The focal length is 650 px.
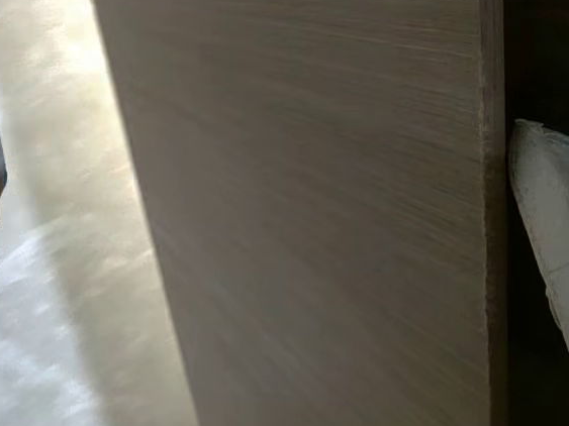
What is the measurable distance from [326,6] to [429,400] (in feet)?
0.31

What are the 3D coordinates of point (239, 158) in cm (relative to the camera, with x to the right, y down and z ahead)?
(-1.4, -1.6, 19.2)

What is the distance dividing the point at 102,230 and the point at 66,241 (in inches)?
1.30

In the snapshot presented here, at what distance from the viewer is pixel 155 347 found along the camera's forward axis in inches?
25.04

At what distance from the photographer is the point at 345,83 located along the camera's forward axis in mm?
143

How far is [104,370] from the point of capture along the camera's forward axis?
0.62m

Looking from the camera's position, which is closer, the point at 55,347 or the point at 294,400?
the point at 294,400

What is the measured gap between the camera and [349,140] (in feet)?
0.49

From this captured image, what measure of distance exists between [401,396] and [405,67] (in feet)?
0.28

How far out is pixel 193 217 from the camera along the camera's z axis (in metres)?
0.24

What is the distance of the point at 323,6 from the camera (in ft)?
0.46

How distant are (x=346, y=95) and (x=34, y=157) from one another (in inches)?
16.94

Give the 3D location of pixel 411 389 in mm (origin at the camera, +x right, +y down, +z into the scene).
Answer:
(30, 43, 165)

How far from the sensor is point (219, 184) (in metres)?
0.21

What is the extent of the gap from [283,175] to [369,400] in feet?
0.21

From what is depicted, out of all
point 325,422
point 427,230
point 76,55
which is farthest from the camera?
point 76,55

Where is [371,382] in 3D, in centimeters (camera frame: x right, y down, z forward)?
(2.2, 4.4, 17.8)

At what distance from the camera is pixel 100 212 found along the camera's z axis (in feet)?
1.83

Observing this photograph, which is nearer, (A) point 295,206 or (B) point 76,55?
(A) point 295,206

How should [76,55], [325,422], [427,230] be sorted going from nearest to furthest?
[427,230]
[325,422]
[76,55]

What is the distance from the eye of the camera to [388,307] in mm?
160

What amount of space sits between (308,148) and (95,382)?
0.53 meters

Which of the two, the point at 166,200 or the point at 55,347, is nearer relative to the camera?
the point at 166,200
